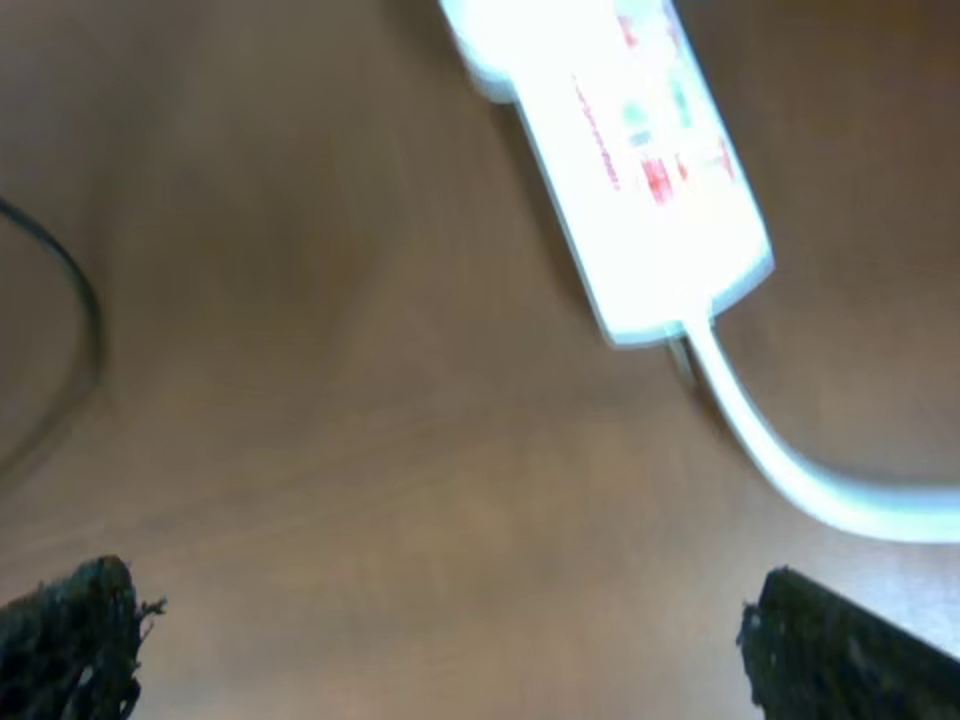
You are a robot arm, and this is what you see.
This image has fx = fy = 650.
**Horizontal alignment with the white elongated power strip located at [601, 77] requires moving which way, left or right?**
right

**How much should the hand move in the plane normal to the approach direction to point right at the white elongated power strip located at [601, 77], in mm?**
53 to the right and 67 up

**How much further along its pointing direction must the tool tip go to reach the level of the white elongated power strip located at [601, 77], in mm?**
184

